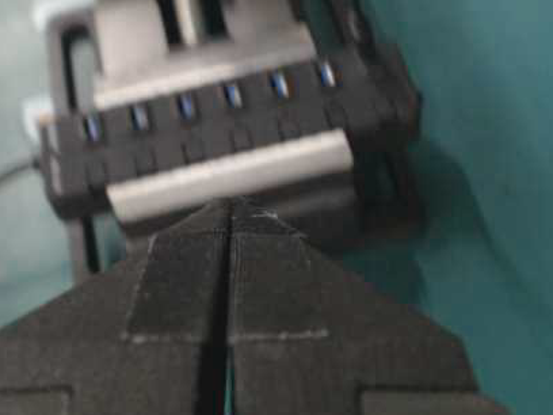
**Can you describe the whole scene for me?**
A black device with a row of small slots is held in a metal and black fixture on a teal surface. Dark gripper fingers reach in from the bottom of the view towards it. The image is somewhat blurry, and a thin dark cable is visible at the left.

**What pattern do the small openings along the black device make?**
A single evenly spaced row

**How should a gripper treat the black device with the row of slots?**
Approach it slowly and avoid pressing into the slots or prying it against the fixture holding it.

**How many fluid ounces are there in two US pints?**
Two US pints equal 32 US fluid ounces.

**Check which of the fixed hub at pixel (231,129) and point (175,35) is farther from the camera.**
Point (175,35)

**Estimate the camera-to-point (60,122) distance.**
37.4 cm

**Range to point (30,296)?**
39.6 cm

